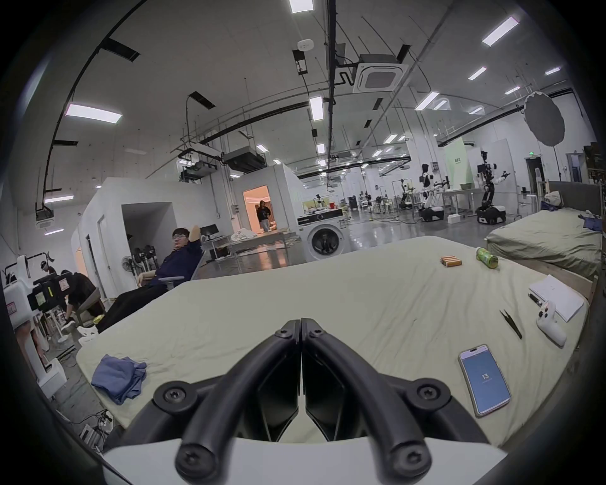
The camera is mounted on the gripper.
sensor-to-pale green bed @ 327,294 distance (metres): 0.68
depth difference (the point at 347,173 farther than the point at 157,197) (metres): 3.88
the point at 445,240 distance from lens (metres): 0.88
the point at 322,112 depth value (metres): 3.93
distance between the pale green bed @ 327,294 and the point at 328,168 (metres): 8.39
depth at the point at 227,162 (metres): 5.62
